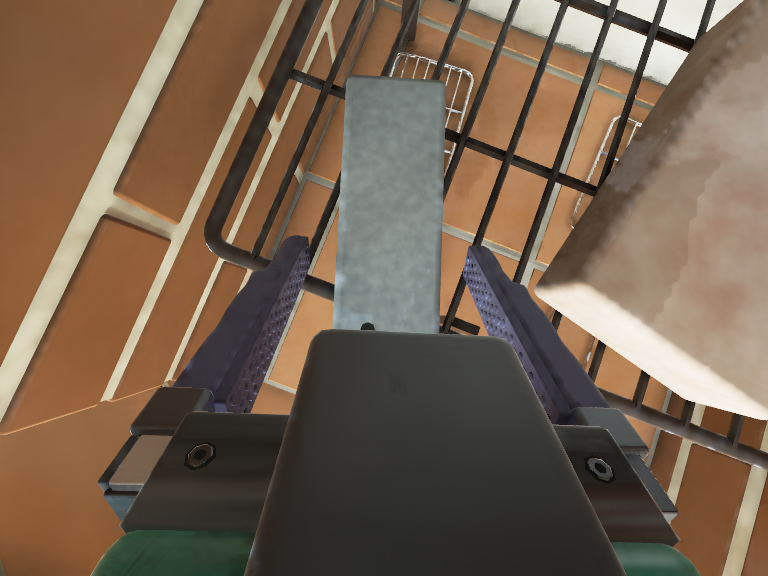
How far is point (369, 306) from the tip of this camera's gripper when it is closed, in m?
0.031

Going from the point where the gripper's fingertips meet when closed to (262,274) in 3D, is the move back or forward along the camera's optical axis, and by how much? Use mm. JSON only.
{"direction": "back", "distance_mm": 42}

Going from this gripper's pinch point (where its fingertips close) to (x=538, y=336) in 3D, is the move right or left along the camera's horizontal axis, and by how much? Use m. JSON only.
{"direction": "right", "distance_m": 0.046}

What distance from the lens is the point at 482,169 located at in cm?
41.0

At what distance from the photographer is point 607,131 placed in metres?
0.416

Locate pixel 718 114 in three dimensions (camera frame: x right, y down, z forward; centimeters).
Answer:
(16.1, -8.4, 16.0)

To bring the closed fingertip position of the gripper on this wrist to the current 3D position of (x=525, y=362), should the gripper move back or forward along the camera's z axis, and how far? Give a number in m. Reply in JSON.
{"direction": "back", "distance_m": 0.070}

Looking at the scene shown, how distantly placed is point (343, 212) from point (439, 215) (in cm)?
4.5

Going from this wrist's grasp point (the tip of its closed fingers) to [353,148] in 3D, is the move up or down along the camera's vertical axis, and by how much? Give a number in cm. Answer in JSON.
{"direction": "up", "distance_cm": 5.0}

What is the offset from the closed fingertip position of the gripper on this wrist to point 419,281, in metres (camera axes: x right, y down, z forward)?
(0.014, 0.013, -0.015)

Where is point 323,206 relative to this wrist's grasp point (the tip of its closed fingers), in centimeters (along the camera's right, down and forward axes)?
(-7.5, -8.2, 23.2)

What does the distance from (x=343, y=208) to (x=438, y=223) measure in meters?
0.045

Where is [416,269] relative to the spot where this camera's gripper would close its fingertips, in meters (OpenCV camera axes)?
(0.013, 0.008, -0.014)

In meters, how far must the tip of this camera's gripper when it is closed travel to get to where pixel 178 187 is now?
0.140

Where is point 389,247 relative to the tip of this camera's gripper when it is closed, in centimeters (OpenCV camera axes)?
(0.1, -0.3, -1.4)

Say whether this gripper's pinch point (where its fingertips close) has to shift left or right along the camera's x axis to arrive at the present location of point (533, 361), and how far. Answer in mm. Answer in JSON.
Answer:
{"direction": "right", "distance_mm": 41}

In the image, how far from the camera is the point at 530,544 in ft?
0.091

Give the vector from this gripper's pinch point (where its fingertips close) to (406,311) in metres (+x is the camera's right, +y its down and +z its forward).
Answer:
(0.008, 0.027, -0.016)

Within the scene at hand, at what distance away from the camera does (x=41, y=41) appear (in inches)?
4.46

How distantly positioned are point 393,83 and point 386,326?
0.117 m
